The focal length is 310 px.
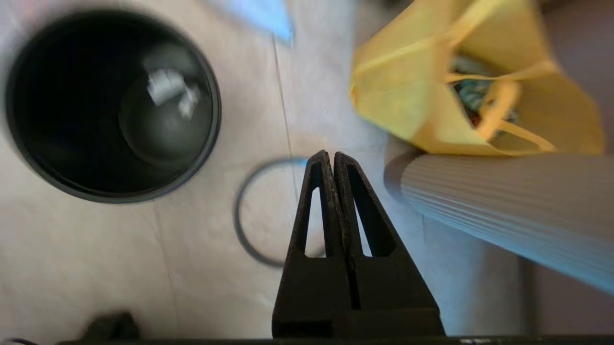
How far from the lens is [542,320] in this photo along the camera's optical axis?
79.3cm

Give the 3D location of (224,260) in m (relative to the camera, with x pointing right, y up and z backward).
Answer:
(-0.190, -0.197, -0.690)

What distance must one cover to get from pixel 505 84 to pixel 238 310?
690 millimetres

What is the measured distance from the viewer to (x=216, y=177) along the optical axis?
670 millimetres

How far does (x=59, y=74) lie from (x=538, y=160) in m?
0.663

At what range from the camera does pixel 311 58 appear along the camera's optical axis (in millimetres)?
671

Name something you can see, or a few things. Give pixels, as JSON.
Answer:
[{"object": "rim ring", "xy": [241, 231]}, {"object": "bin", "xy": [211, 144]}]

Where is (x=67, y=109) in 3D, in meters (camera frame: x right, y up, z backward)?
(-0.373, 0.101, -0.465)

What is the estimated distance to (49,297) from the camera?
0.630 m

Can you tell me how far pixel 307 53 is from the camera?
668mm

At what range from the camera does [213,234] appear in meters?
0.680

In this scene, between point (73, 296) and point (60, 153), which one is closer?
point (60, 153)

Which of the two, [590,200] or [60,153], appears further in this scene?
[60,153]

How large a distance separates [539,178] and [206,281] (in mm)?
650

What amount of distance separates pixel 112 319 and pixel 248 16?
65.2 cm

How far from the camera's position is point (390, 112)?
60.6cm

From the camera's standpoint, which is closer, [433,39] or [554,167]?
[554,167]

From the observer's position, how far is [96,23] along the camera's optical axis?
0.401 meters
